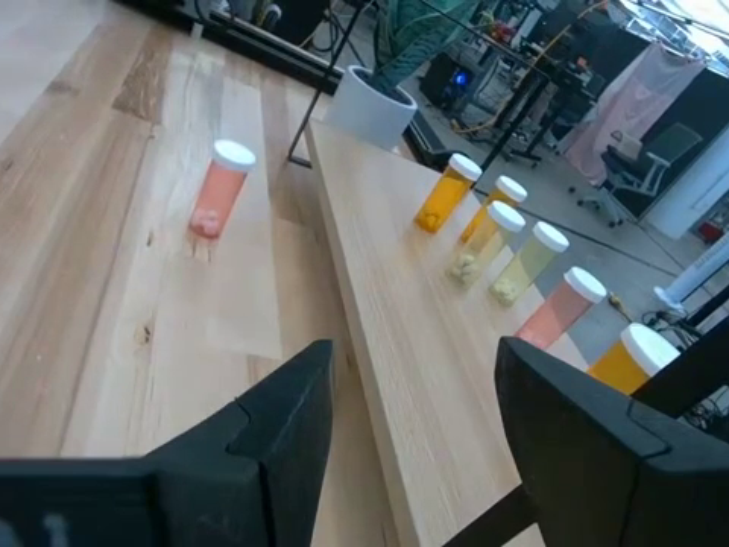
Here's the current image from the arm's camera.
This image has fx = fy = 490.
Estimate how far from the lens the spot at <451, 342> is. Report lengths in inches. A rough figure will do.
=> 11 inches
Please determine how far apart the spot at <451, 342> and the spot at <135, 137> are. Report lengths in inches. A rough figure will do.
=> 11 inches
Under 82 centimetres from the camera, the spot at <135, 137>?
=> Yes
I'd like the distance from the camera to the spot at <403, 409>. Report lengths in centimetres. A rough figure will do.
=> 23 centimetres
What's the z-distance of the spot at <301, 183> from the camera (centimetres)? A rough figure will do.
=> 46 centimetres
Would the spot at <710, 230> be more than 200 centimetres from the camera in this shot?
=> Yes
